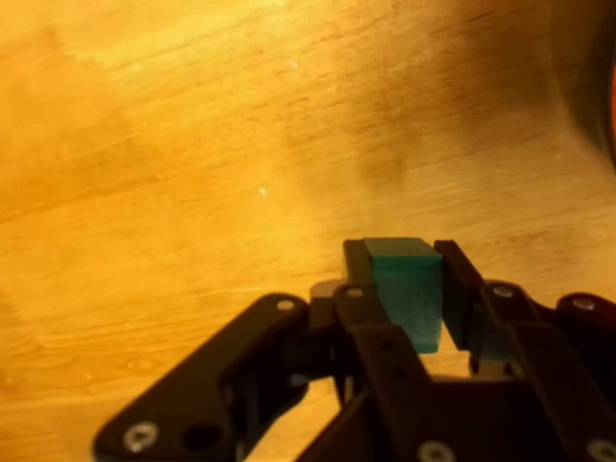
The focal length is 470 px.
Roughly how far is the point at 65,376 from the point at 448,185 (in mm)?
314

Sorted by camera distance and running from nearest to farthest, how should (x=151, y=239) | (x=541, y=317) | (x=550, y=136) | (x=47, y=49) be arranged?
(x=541, y=317)
(x=550, y=136)
(x=47, y=49)
(x=151, y=239)

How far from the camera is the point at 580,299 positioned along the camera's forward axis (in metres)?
0.119

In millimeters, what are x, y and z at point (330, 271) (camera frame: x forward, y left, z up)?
(290, -14, -25)

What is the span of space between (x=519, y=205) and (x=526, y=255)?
31 millimetres

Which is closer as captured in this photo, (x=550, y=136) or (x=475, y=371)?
(x=475, y=371)

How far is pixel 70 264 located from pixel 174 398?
27.0cm

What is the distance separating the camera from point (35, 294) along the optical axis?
33.7 centimetres

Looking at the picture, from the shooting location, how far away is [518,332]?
100 mm

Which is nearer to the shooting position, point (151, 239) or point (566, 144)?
point (566, 144)

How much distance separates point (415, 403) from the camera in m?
0.077

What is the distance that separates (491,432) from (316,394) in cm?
26.4

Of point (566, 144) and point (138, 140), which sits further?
point (138, 140)

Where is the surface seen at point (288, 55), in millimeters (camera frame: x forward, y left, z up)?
(244, 10, 90)

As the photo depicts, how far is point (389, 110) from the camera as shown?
0.246m

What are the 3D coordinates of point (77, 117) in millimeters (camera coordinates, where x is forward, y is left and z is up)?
(278, 133, 66)

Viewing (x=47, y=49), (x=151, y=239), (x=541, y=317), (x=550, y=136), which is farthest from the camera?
(x=151, y=239)

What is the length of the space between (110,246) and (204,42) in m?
0.145

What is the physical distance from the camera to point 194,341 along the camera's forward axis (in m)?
0.330

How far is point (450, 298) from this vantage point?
149 mm

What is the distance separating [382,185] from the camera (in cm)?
26.2

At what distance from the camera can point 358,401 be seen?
3.48 inches
